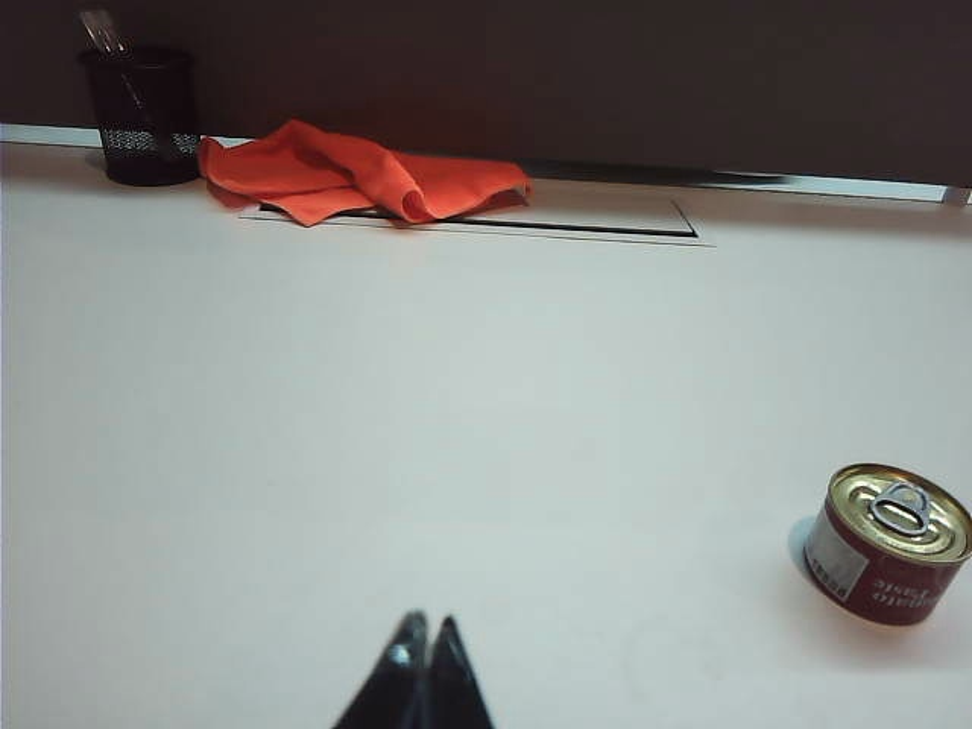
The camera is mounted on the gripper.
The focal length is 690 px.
Which way, and how far, should the hand shift sideways to be centered on the pull-tab @ (x=905, y=497) (inches)? A rough figure will do. Right 7 inches
Tell me the distance from the viewpoint to the pull-tab @ (x=905, y=497). Use inches. A rough figure will do. 11 inches
